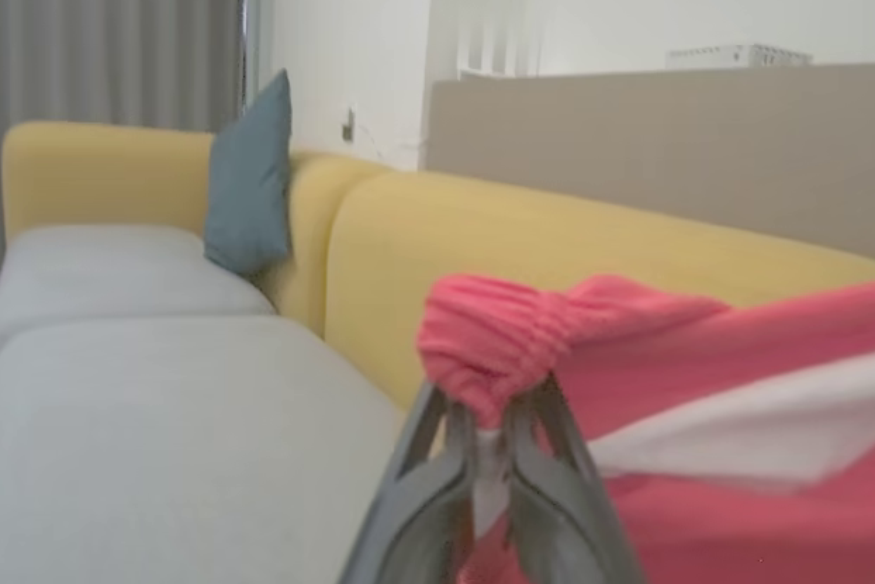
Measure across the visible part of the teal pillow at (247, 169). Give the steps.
Physical size ≈ 41.6 cm
Endpoints: (247, 107), (247, 275)
Apparent size = 275 − 107 = 168 px
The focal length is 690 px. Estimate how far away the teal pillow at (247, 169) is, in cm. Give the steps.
Distance = focal length × physical size ÷ apparent size = 690 × 41.6 ÷ 168 = 170.9 cm
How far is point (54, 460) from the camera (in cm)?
75.2
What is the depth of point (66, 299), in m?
1.376
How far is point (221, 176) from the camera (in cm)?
176.0
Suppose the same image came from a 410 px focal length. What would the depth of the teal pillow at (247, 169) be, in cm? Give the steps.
Distance = focal length × physical size ÷ apparent size = 410 × 41.6 ÷ 168 = 101.5 cm
